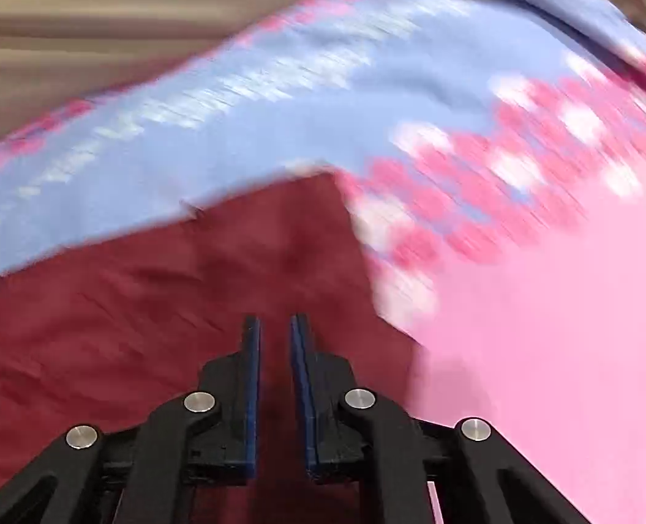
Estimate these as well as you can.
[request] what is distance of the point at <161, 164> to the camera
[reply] Roughly 0.251 metres.
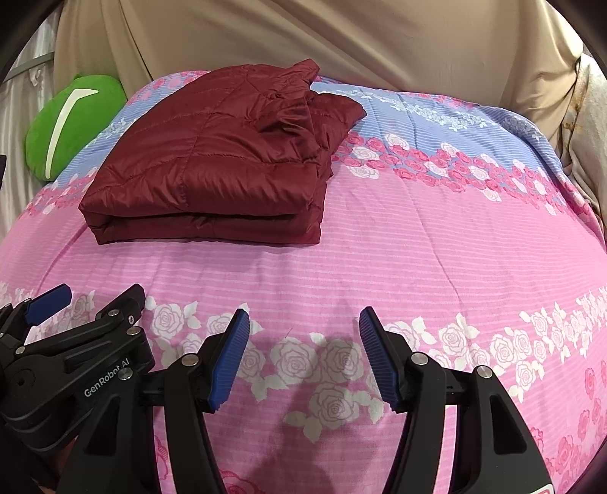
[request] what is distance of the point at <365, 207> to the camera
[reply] Roughly 0.216 metres.
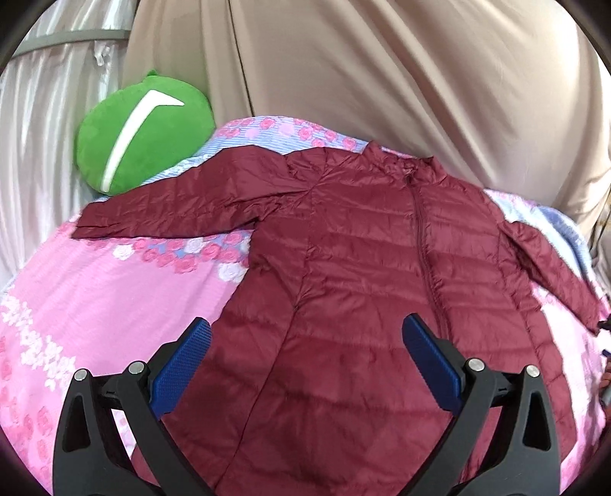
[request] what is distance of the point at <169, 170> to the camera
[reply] Roughly 0.410 metres.
